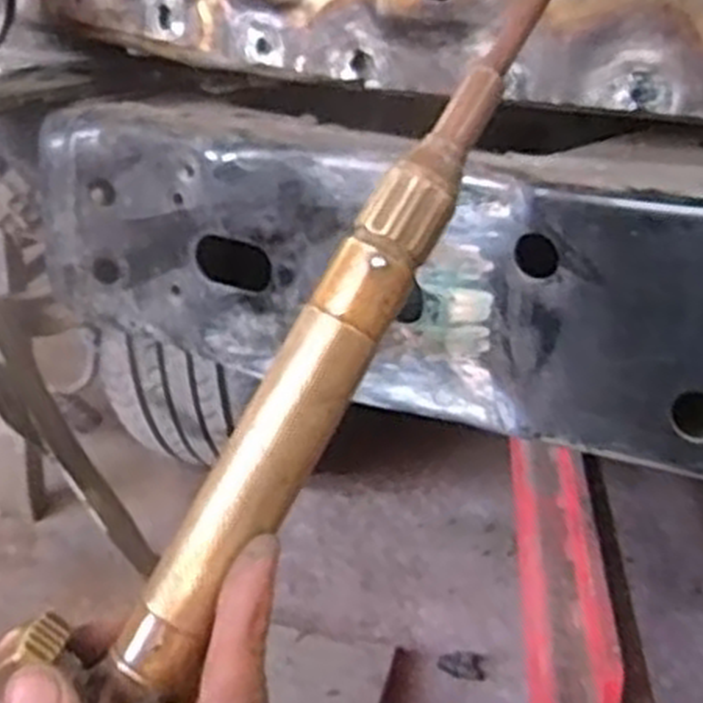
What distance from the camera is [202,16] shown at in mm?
440

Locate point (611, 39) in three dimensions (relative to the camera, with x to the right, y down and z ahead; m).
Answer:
(0.097, -0.116, 0.355)

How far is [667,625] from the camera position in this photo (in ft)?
3.91

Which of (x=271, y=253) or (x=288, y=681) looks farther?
(x=288, y=681)

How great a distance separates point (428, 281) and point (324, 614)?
87.4 centimetres

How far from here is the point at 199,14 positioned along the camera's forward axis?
44.0cm

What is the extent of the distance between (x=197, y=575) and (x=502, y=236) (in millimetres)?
177

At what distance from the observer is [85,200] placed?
1.550 feet

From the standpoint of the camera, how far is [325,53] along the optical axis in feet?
1.33

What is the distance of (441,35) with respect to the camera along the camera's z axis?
37.9 cm

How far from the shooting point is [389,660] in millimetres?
1092

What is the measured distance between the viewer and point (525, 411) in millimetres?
400

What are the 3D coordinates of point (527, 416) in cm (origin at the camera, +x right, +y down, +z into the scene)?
(7.3, 2.7, 40.2)

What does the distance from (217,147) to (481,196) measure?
124mm

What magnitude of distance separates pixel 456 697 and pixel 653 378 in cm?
79.1

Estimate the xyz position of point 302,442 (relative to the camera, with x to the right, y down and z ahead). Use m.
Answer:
(-0.015, 0.028, 0.296)

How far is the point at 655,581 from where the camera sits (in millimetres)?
1262

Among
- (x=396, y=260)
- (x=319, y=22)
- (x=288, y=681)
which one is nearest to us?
(x=396, y=260)

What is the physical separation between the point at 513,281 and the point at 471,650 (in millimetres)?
841

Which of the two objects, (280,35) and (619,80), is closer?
(619,80)

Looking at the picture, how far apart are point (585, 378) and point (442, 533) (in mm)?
986

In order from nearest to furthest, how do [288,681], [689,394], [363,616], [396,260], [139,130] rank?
1. [396,260]
2. [689,394]
3. [139,130]
4. [288,681]
5. [363,616]
